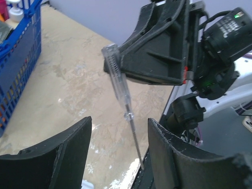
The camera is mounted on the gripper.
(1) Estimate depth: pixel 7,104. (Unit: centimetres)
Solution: 37.1 cm
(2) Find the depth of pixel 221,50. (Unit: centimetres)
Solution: 21.7 cm
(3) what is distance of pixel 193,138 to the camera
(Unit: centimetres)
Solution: 51.6 cm
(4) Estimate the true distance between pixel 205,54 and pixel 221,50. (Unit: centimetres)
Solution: 2.8 cm
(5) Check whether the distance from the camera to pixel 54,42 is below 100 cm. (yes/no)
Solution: Yes
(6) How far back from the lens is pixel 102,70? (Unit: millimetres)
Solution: 600 mm
